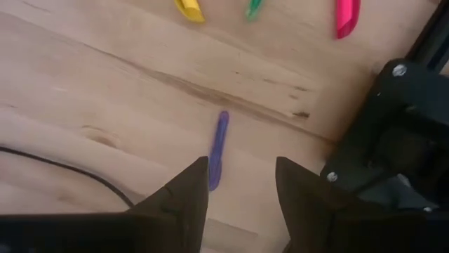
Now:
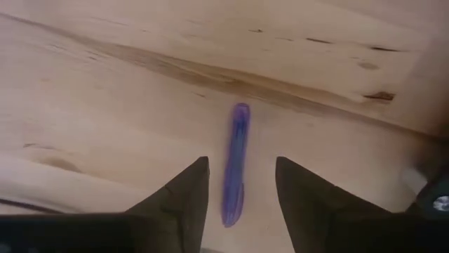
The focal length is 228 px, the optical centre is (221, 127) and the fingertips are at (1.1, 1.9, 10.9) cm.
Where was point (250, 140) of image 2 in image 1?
[227, 134]
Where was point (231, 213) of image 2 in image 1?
[212, 181]
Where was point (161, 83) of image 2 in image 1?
[178, 95]
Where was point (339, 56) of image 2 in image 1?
[278, 90]
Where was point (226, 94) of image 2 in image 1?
[216, 105]
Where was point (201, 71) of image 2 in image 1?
[203, 90]
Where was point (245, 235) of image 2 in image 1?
[221, 199]
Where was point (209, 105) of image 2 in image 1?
[205, 111]
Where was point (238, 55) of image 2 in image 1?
[224, 84]
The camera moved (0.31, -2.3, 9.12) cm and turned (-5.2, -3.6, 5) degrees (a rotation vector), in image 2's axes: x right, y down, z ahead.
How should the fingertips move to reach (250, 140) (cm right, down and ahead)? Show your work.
In image 1: (227, 134)
Lens distortion: small
Corrected for the turn = (227, 134) rotated by (5.2, 3.6, -5) degrees = (241, 112)
Shift in y = 112 - 140 = -28 px
Pixels from centre = 112 - 127 = -15 px
Depth = (focal length * move down - pixels from centre * move ahead) / shift = (228 * (-2.3) - (-15) * 9.12) / (-28) = (-524.4 - (-136.8)) / (-28) = -387.6 / (-28) = 13.8 cm
Right of the camera = (x - centre x) * depth / focal length = (250 - 221) * 13.8 / 228 = 1.8 cm
Down from the camera = (y - centre y) * depth / focal length = (140 - 127) * 13.8 / 228 = 0.8 cm
From the fingertips = (right, down, depth) - fingertips = (1.8, 0.8, 13.8) - (1.1, 1.9, 10.9) = (0.7, -1.1, 2.9) cm
Would closing now pinch that exact spot? no
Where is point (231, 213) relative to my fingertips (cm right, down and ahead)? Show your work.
In image 1: (212, 181)
Lens distortion: small
Corrected for the turn = (212, 181) rotated by (5.2, 3.6, -5) degrees = (230, 160)
Shift in y = 160 - 213 = -53 px
Pixels from centre = 160 - 127 = 33 px
Depth = (focal length * move down - pixels from centre * move ahead) / shift = (228 * (-2.3) - 33 * 9.12) / (-53) = (-524.4 - 300.96) / (-53) = -825.36 / (-53) = 15.6 cm
Right of the camera = (x - centre x) * depth / focal length = (231 - 221) * 15.6 / 228 = 0.7 cm
Down from the camera = (y - centre y) * depth / focal length = (213 - 127) * 15.6 / 228 = 5.9 cm
From the fingertips = (right, down, depth) - fingertips = (0.7, 5.9, 15.6) - (1.1, 1.9, 10.9) = (-0.4, 4.0, 4.7) cm
Would closing now pinch that exact spot? no
